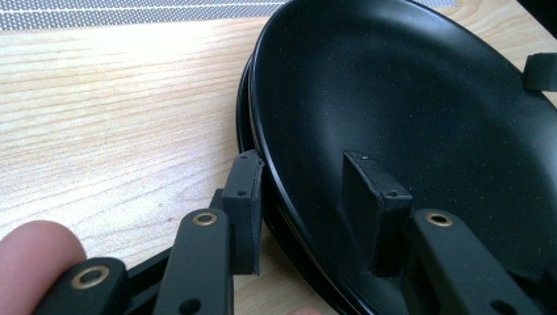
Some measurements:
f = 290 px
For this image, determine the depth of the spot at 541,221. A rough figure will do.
172 mm.
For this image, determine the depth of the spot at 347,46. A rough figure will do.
183 mm.
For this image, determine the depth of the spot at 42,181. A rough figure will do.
116 mm.
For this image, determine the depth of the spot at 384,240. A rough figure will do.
76 mm.
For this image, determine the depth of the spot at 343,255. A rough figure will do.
98 mm.
